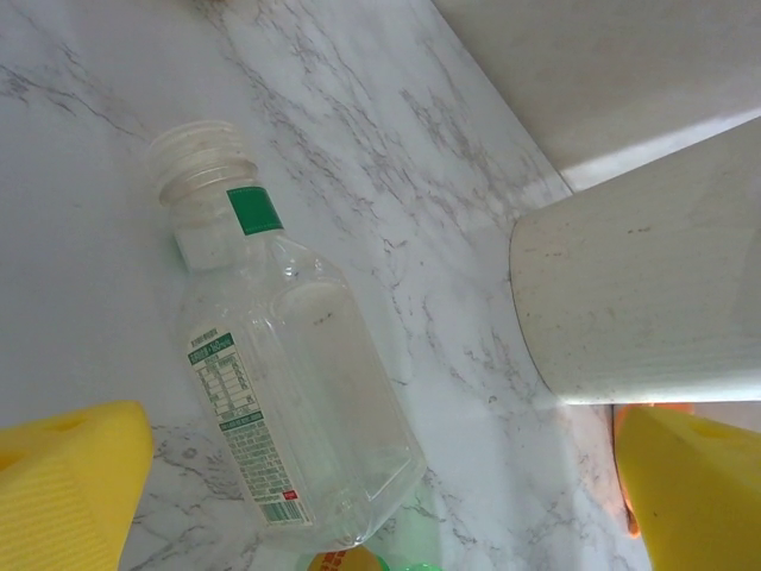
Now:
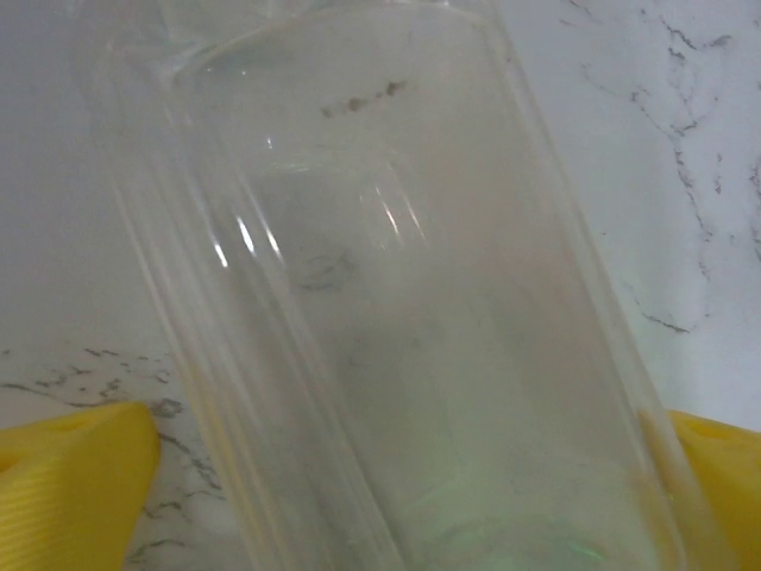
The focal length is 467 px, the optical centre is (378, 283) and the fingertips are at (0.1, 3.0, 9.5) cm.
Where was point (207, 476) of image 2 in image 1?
[211, 487]
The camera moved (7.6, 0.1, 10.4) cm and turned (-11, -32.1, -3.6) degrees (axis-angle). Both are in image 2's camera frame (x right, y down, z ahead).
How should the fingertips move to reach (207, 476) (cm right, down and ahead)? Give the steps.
Same point in image 1: (211, 487)
Lens distortion: small
With the camera's turn undone = (211, 487) rotated by (11, 32.1, 3.6) degrees = (475, 378)
Disparity in x = 475 - 207 = 268 px
Pixels from centre = 475 - 378 = 97 px
Depth = (focal length * move right - pixels from centre * move ahead) / disparity = (467 * 7.6 - 97 * 10.4) / 268 = (3549.2 - 1008.8) / 268 = 2540.4 / 268 = 9.5 cm
Right of the camera = (x - centre x) * depth / focal length = (207 - 378) * 9.5 / 467 = -3.5 cm
Down from the camera = (y - centre y) * depth / focal length = (476 - 283) * 9.5 / 467 = 3.9 cm
Offset = (right, down, depth) - fingertips = (-3.5, 3.9, 9.5) - (0.1, 3.0, 9.5) = (-3.6, 0.9, 0.0) cm
Between the fingers? maybe
